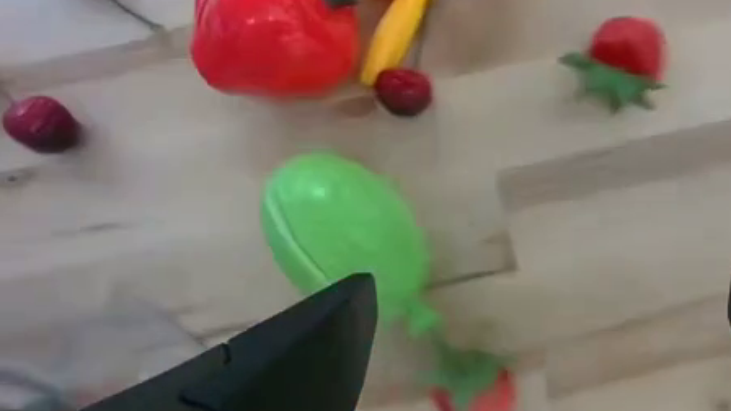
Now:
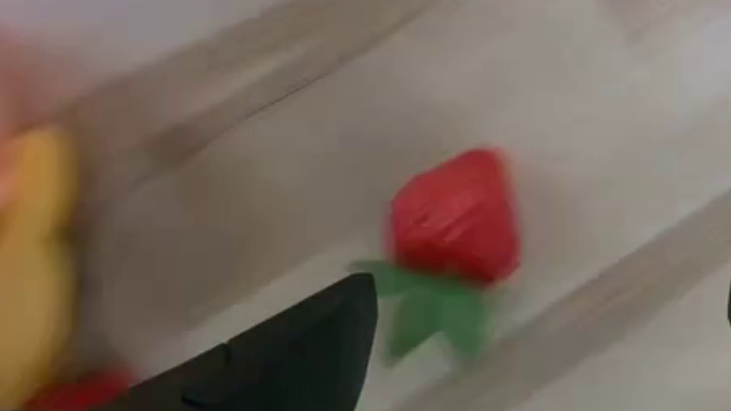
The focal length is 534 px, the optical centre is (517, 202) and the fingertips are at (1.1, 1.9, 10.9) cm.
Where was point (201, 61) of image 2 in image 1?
out of view
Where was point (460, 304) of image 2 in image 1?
[623, 81]
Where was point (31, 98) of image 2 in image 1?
out of view
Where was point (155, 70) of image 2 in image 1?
out of view
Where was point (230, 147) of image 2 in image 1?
out of view
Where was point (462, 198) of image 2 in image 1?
[632, 33]
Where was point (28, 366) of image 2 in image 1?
[390, 53]
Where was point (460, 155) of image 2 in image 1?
[635, 18]
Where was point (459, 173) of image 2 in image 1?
[632, 24]
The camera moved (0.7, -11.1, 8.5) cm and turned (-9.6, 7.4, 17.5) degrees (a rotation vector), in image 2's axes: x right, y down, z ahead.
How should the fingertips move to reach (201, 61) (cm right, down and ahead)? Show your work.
In image 1: out of view, so can't triangulate
Estimated depth ≈ 12.6 cm
Right of the camera ≈ -7.6 cm
Down from the camera ≈ -3.4 cm
Offset = (right, down, depth) - fingertips = (-7.6, -3.4, 12.6) - (1.1, 1.9, 10.9) = (-8.7, -5.3, 1.7) cm
Would the fingertips close on that exact spot? no
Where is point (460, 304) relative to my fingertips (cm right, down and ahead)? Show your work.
In image 1: (623, 81)
Lens distortion: small
Corrected for the turn = (623, 81) rotated by (9.6, -7.4, -17.5) degrees = (501, -32)
Disparity in y = -32 - 304 = -336 px
Pixels from centre = -32 - 202 = -234 px
Depth = (focal length × move down - pixels from centre × move ahead) / disparity = (534 × (-11.1) - (-234) × 8.5) / (-336) = (-5927.4 - (-1989)) / (-336) = -3938.4 / (-336) = 11.7 cm
Right of the camera = (x - centre x) × depth / focal length = (460 - 517) × 11.7 / 534 = -1.2 cm
Down from the camera = (y - centre y) × depth / focal length = (304 - 202) × 11.7 / 534 = 2.2 cm
Offset = (right, down, depth) - fingertips = (-1.2, 2.2, 11.7) - (1.1, 1.9, 10.9) = (-2.3, 0.3, 0.8) cm
Would the fingertips close on that exact spot? maybe
